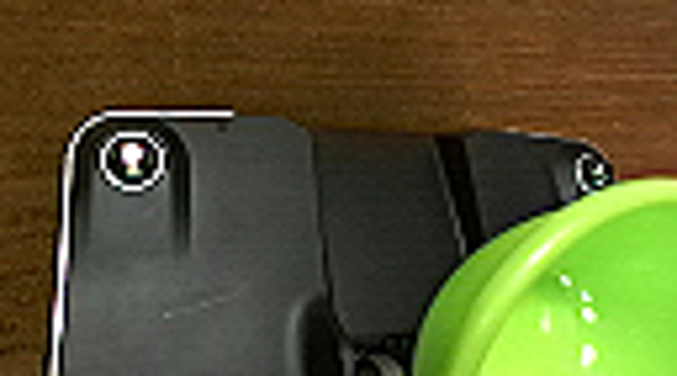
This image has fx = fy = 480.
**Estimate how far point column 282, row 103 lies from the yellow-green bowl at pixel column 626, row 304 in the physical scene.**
70.6 cm

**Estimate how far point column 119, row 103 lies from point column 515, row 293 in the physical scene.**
72.0 cm

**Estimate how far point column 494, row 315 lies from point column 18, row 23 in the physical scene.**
82.3 cm

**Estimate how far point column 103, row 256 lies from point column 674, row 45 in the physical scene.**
132.3 cm

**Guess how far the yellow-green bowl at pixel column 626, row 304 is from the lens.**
14.0 cm

